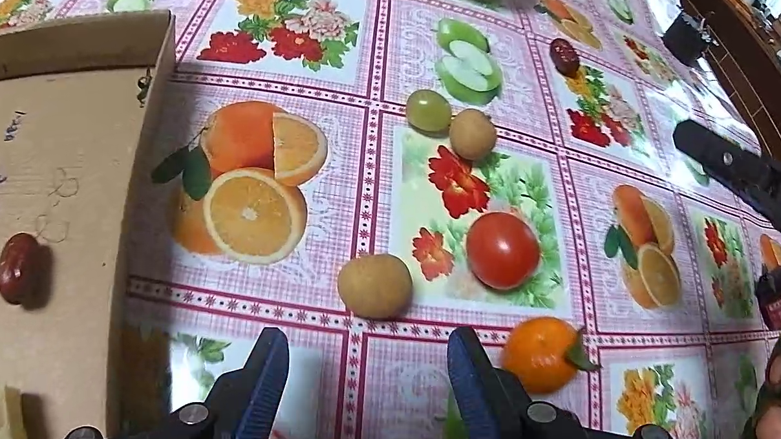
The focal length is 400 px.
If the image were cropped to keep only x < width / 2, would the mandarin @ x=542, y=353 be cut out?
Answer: Yes
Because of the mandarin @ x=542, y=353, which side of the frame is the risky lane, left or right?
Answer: Right
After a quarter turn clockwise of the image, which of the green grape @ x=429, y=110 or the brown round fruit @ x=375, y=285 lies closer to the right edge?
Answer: The green grape
